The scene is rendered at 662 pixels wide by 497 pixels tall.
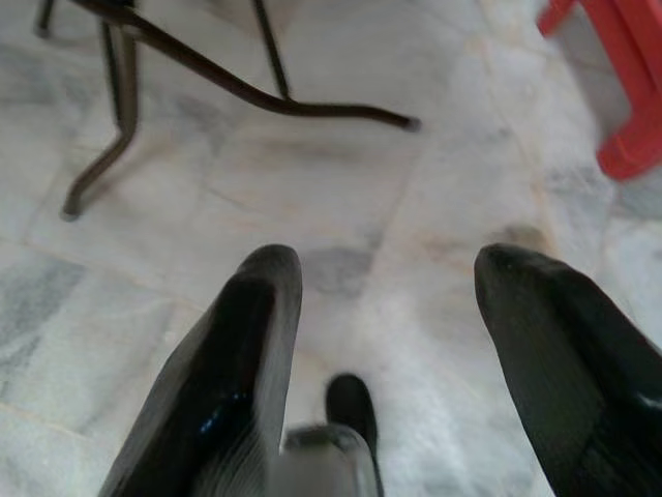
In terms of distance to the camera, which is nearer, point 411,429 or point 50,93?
point 411,429

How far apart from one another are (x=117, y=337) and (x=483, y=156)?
68.9cm

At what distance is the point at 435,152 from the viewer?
2.381ft

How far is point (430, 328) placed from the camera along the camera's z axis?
25.17 inches

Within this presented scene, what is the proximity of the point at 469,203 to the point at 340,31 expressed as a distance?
0.444 meters

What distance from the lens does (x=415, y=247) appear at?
2.210 feet

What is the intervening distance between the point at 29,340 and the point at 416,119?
2.548 ft

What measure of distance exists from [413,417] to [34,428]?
607 millimetres

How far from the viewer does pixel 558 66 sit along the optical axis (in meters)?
0.758

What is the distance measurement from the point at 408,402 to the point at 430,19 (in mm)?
722

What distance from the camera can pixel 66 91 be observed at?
84.3cm

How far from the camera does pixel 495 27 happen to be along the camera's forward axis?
0.805 metres

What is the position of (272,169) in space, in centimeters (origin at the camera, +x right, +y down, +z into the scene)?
(-10.1, -12.9, 75.8)

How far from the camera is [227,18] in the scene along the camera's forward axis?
0.842 m

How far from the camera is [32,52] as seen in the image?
86.8 centimetres

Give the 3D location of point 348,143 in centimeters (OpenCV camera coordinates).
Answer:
(3.6, -17.7, 76.1)

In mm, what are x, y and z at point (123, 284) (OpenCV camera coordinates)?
(-352, 76, 715)

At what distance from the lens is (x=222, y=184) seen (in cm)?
75.5

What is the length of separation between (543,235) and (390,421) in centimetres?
37.7

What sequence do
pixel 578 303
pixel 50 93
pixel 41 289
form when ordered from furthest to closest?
pixel 50 93 > pixel 41 289 > pixel 578 303

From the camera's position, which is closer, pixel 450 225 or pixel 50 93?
pixel 450 225

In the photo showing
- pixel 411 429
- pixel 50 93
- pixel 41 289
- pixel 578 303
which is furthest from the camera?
pixel 50 93
